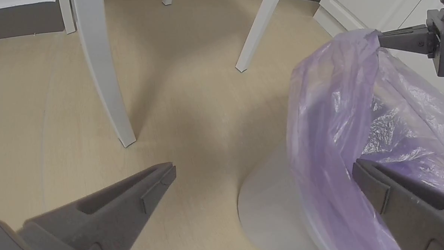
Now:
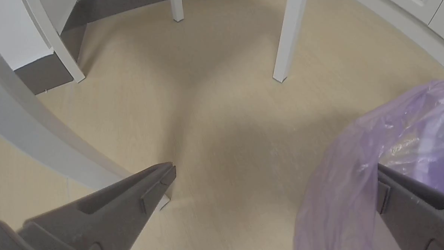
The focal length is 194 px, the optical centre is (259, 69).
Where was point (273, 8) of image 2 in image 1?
[247, 13]
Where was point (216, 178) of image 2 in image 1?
[177, 130]
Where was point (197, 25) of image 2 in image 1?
[181, 12]
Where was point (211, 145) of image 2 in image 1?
[177, 105]
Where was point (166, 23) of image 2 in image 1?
[155, 3]
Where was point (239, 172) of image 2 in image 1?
[195, 129]
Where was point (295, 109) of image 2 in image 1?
[248, 94]
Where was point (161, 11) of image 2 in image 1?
out of view
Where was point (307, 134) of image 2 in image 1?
[254, 114]
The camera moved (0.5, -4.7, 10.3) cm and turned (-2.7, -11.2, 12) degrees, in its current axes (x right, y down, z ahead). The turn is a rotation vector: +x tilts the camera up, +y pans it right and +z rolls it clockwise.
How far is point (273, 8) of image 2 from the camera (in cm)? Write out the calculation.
Same point in image 1: (247, 13)
Lens distortion: small
Without the rotation = (247, 13) rotated by (2.7, 11.2, -12) degrees = (272, 3)
Parallax in y = 3 - 8 = -5 px, too small to triangulate
Estimated depth ≈ 66.6 cm
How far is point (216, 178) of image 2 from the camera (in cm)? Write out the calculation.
Same point in image 1: (177, 130)
Lens distortion: too large to triangulate
Estimated depth ≈ 28.1 cm
